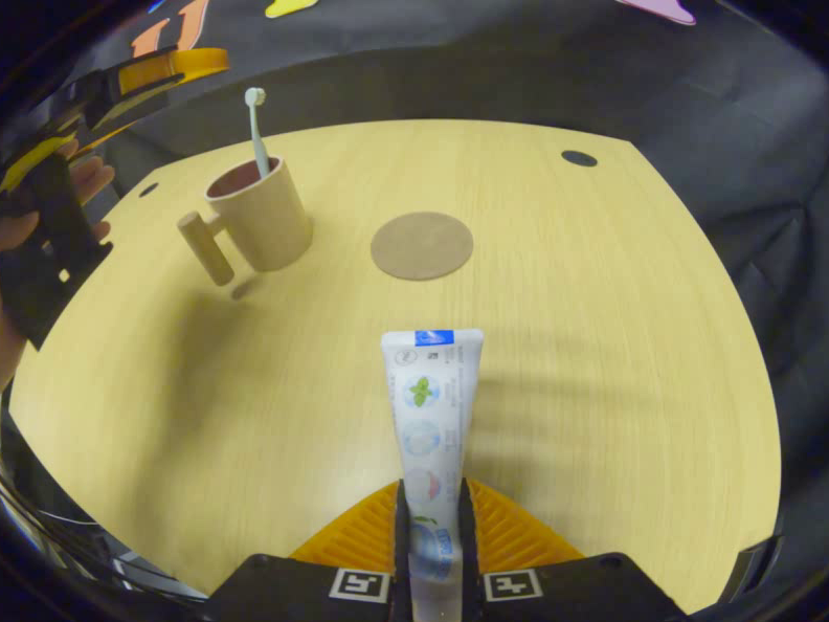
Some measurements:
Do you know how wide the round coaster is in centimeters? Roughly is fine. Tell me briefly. It's about 10 centimeters across.
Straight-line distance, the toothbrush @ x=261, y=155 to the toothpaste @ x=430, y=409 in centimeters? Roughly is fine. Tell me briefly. roughly 29 centimeters
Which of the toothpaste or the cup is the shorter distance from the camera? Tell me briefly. Pretty sure it's the toothpaste.
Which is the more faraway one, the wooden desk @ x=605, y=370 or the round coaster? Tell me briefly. Farther: the round coaster
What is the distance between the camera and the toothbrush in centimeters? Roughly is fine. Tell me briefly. That's 23 centimeters.
